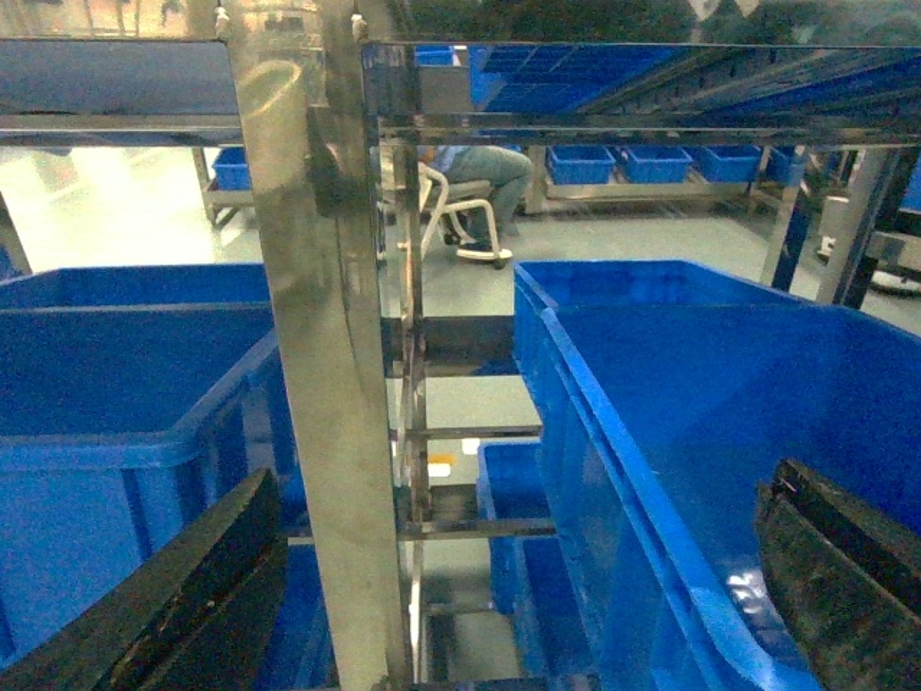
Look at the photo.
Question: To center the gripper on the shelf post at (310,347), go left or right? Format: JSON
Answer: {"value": "left"}

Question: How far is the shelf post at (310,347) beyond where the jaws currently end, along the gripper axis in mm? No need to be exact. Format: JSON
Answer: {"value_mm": 112}

